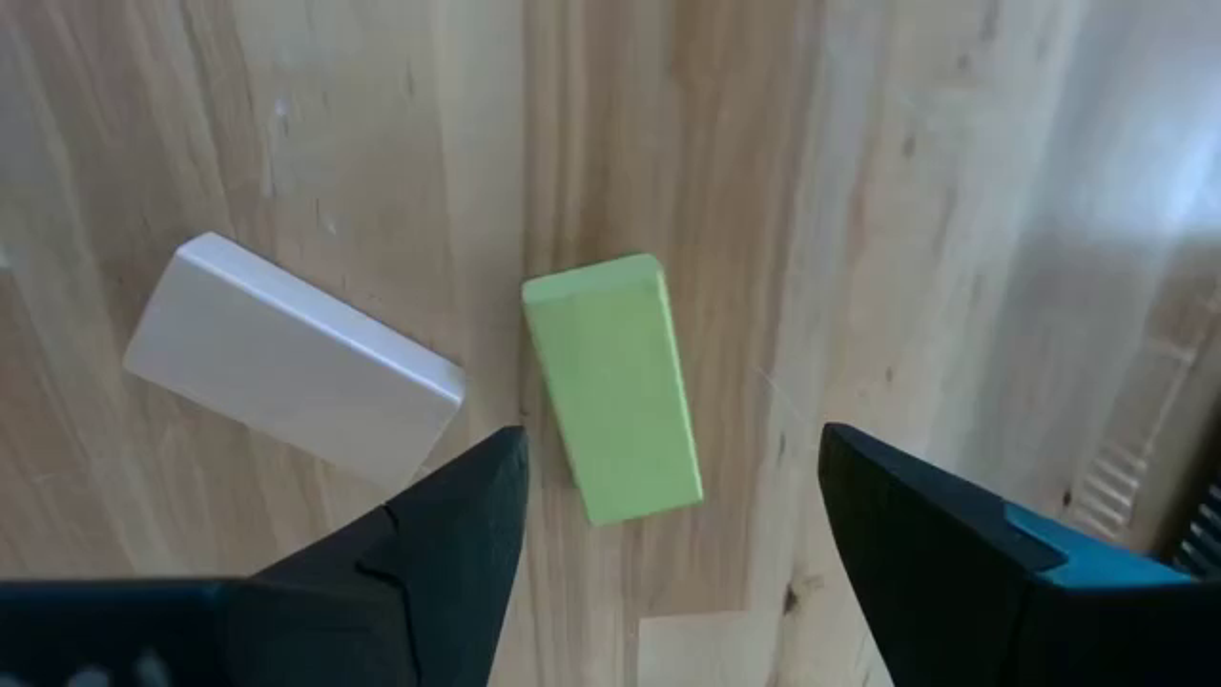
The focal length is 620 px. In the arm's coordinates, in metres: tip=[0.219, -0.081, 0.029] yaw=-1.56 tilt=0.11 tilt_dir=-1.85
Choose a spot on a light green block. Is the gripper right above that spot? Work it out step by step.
Light green block: at (615, 415)
Going straight down, the gripper lands at: (656, 380)
Error right in the image ≈ -0.009 m
Error up in the image ≈ -0.008 m
Image right, in the arm's axes = (cos(yaw), sin(yaw)) = (cos(-1.56), sin(-1.56)) = (0.011, -1.000)
Image up, in the arm's axes = (-sin(yaw), cos(yaw)) = (1.000, 0.011)
Move = error right * image right + error up * image up = -0.009 * (0.011, -1.000) + (-0.008) * (1.000, 0.011) = (-0.008, 0.009) m
Goal = tip + move = (0.219, -0.081) + (-0.008, 0.009) = (0.211, -0.072) m
Length of the move = sqrt((-0.008)^2 + 0.009^2) = 0.012 m
Lined up (within 0.02 m)? 0.012 < 0.02, so yes
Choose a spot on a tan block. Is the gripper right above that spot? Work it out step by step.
Tan block: at (296, 384)
Going straight down, the gripper lands at: (656, 380)
Error right in the image ≈ -0.079 m
Error up in the image ≈ -0.001 m
Image right, in the arm's axes = (cos(yaw), sin(yaw)) = (cos(-1.56), sin(-1.56)) = (0.011, -1.000)
Image up, in the arm's axes = (-sin(yaw), cos(yaw)) = (1.000, 0.011)
Move = error right * image right + error up * image up = -0.079 * (0.011, -1.000) + (-0.001) * (1.000, 0.011) = (-0.002, 0.079) m
Goal = tip + move = (0.219, -0.081) + (-0.002, 0.079) = (0.217, -0.002) m
Length of the move = sqrt((-0.002)^2 + 0.079^2) = 0.079 m
Lined up (within 0.02 m)? 0.079 >= 0.02, so no
